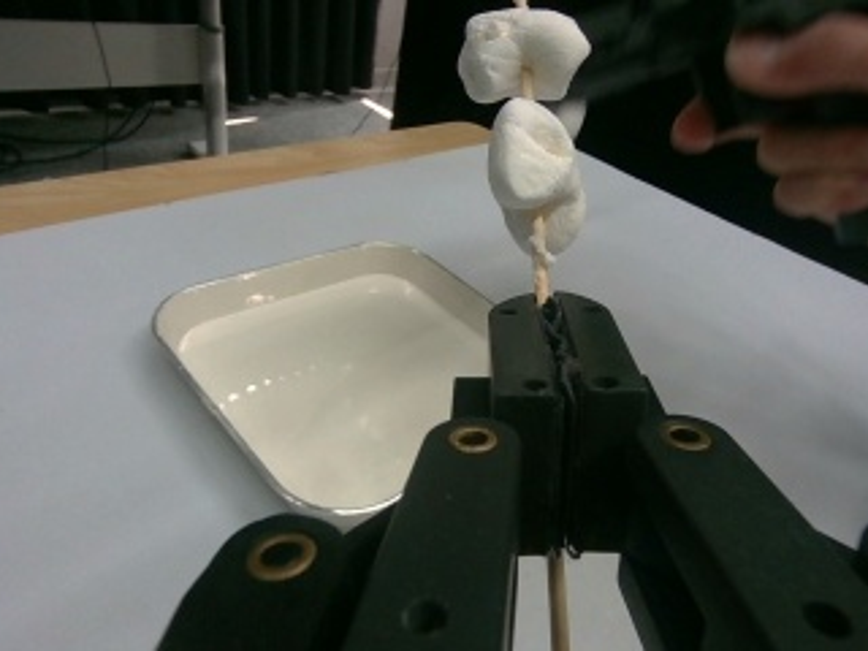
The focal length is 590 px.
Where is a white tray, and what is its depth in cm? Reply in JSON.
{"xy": [321, 345], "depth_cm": 29.0}
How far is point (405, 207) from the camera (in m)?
0.432
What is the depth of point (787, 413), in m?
0.332
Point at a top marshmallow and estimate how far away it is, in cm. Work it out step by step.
Pixel: (519, 39)
Edges: (459, 55), (587, 55)
Apparent size = 587 − 459 = 128 px
Physical size ≈ 2.5 cm
Depth = focal length × physical size ÷ apparent size = 590 × 2.5 ÷ 128 = 11.5 cm
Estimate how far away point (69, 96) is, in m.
1.737
